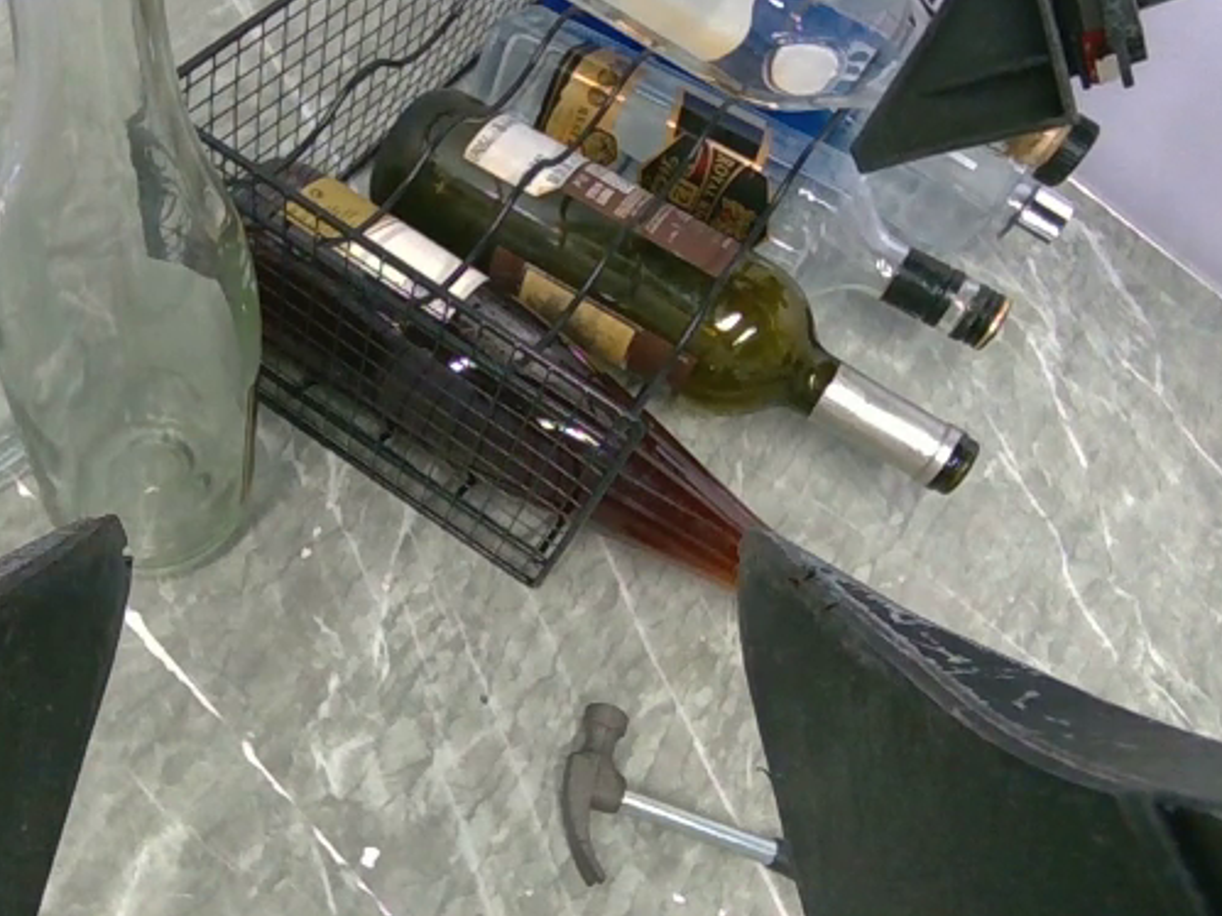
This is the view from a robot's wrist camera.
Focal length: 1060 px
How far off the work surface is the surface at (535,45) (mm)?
Its height is 69 millimetres.
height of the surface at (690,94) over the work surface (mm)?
Its height is 85 millimetres.
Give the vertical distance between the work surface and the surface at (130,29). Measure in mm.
Its height is 244 millimetres.
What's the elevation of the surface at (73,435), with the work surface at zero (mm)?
It's 108 millimetres up.
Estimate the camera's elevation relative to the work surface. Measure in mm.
The camera is at 413 millimetres.
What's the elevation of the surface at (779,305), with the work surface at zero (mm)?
Its height is 73 millimetres.
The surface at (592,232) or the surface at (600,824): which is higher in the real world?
The surface at (592,232) is higher.
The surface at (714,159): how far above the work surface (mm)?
It's 77 millimetres up.
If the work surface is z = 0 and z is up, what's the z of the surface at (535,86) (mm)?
It's 59 millimetres up.
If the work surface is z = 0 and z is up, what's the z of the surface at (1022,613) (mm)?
Its height is 0 millimetres.
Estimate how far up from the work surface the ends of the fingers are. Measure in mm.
The tips are 277 millimetres up.
